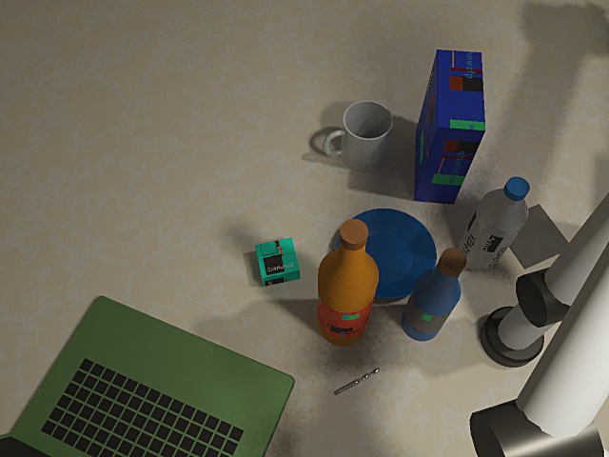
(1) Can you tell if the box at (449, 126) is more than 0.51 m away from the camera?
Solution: Yes
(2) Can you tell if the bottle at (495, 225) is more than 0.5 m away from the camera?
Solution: Yes
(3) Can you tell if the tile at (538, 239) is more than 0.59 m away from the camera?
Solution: Yes
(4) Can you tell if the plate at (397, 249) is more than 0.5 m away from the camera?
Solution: Yes
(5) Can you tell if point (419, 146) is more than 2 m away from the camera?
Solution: No
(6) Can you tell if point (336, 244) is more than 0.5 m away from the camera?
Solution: Yes
